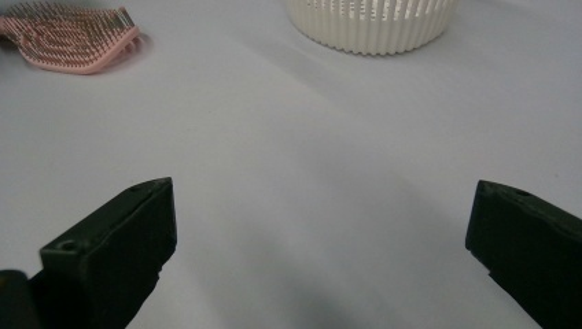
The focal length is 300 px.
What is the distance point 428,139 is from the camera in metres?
0.187

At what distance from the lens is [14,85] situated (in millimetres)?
274

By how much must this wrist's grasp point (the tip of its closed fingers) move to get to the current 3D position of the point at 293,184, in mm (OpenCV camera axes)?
(-7, 5, 66)

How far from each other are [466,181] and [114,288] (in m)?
0.172

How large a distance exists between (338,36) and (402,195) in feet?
0.457

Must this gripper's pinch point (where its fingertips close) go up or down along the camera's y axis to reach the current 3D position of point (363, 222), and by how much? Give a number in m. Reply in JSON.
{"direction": "down", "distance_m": 0.025}

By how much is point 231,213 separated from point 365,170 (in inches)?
3.26

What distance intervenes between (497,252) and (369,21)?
186 mm

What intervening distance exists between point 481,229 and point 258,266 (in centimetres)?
10.4

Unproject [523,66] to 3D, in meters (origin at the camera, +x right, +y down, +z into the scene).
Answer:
(0.170, -0.071, 0.216)

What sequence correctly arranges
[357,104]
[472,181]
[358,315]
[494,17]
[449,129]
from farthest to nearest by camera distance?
[494,17], [357,104], [449,129], [472,181], [358,315]

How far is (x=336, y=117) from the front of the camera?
0.207m

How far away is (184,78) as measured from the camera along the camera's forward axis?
9.91 inches

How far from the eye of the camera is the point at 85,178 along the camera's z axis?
0.199 m

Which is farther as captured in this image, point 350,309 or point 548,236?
point 350,309

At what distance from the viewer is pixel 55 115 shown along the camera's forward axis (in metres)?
0.242

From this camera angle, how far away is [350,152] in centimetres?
18.7

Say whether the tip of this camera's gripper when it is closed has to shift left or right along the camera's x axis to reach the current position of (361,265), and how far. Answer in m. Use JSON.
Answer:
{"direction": "right", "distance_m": 0.026}

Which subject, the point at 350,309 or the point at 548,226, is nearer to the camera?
the point at 548,226

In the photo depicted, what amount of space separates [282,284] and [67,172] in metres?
0.169

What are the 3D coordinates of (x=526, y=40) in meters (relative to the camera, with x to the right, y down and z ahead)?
(0.185, -0.097, 0.232)

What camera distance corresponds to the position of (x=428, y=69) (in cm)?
22.5

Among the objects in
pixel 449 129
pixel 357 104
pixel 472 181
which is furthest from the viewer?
pixel 357 104

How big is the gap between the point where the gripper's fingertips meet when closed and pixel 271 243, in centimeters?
6.1

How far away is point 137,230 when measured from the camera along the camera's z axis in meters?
0.071

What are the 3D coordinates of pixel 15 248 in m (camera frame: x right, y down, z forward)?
(-0.161, 0.050, 0.174)

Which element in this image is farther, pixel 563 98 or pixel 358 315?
pixel 563 98
